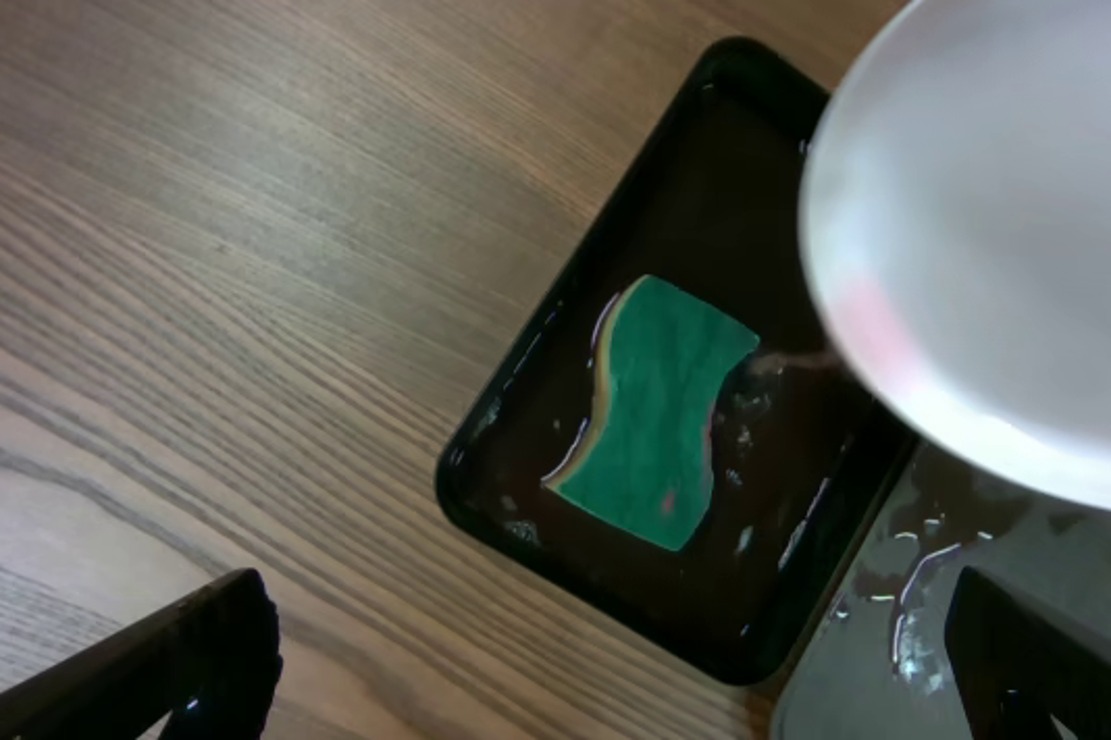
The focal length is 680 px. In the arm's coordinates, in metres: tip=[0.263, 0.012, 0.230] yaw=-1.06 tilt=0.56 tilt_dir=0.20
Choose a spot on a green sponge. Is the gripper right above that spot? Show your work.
Green sponge: at (654, 410)
Where the gripper would land: (517, 469)
Gap right in the picture ≈ 0.067 m
Gap up in the picture ≈ 0.029 m
Picture right, in the arm's axes = (cos(yaw), sin(yaw)) = (cos(-1.06), sin(-1.06)) = (0.489, -0.872)
Picture up, in the arm's axes = (-sin(yaw), cos(yaw)) = (0.872, 0.489)
Move = gap right · picture right + gap up · picture up = 0.067 · (0.489, -0.872) + 0.029 · (0.872, 0.489) = (0.058, -0.044) m
Goal = tip + move = (0.263, 0.012) + (0.058, -0.044) = (0.321, -0.032) m
Length of the move = √(0.058² + (-0.044)²) = 0.073 m
Lined up (within 0.02 m)? 0.073 ≥ 0.02, so no
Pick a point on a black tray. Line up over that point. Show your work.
Black tray: at (492, 437)
Where the gripper would land: (517, 469)
Gap right in the picture ≈ -0.012 m
Gap up in the picture ≈ 0.015 m
Picture right, in the arm's axes = (cos(yaw), sin(yaw)) = (cos(-1.06), sin(-1.06)) = (0.489, -0.872)
Picture up, in the arm's axes = (-sin(yaw), cos(yaw)) = (0.872, 0.489)
Move = gap right · picture right + gap up · picture up = -0.012 · (0.489, -0.872) + 0.015 · (0.872, 0.489) = (0.007, 0.018) m
Goal = tip + move = (0.263, 0.012) + (0.007, 0.018) = (0.270, 0.030) m
Length of the move = √(0.007² + 0.018²) = 0.019 m
Lined up to begin with (within 0.02 m)? 0.019 < 0.02, so yes
